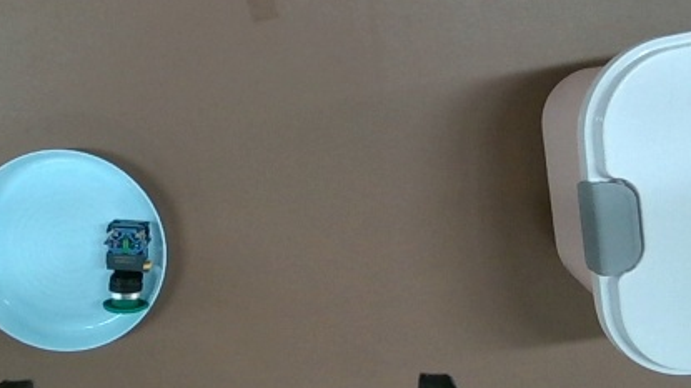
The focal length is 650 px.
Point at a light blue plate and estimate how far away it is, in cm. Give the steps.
Position in the image: (39, 215)
Endpoints: (62, 150), (62, 350)
Apparent span = 350 - 150 = 200 px
Actual span: about 18.2 cm
Distance from the camera = focal length * actual span / apparent span = 650 * 18.2 / 200 = 59.1 cm
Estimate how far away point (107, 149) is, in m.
0.576
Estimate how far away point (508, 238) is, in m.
0.586
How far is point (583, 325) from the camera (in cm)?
59.5
